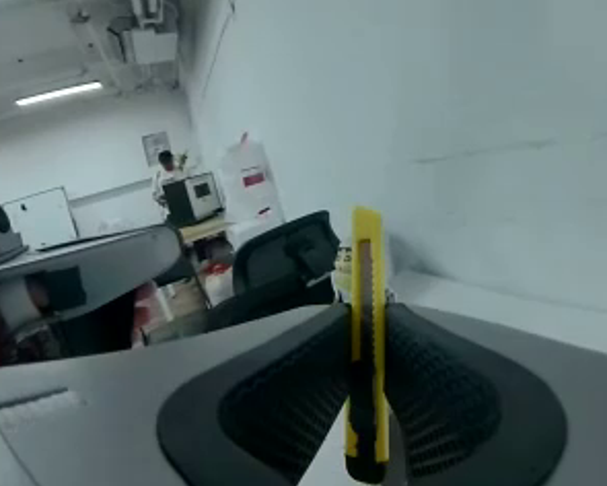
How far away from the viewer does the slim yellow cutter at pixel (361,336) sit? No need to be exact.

~11cm

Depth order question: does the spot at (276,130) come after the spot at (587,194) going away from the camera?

yep

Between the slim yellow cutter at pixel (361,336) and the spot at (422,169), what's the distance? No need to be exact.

~65cm

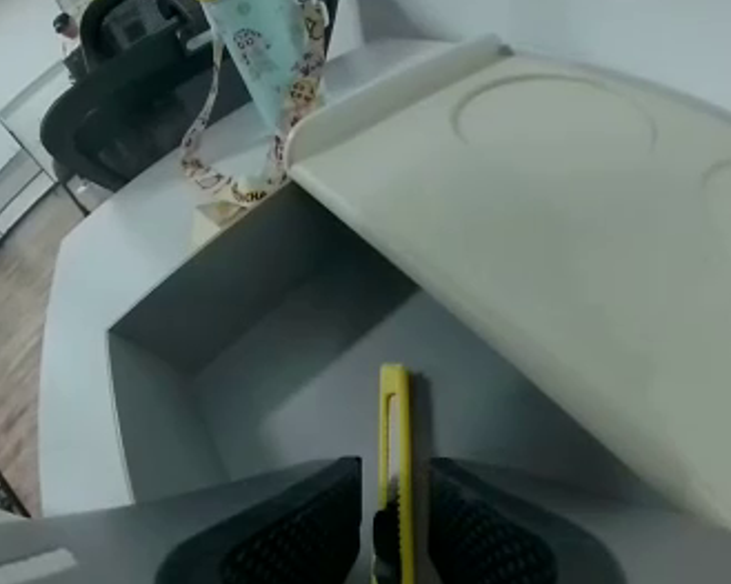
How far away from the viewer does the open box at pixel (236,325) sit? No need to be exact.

~17cm

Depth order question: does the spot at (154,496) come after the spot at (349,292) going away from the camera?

nope

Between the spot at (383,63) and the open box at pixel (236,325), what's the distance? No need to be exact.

~41cm

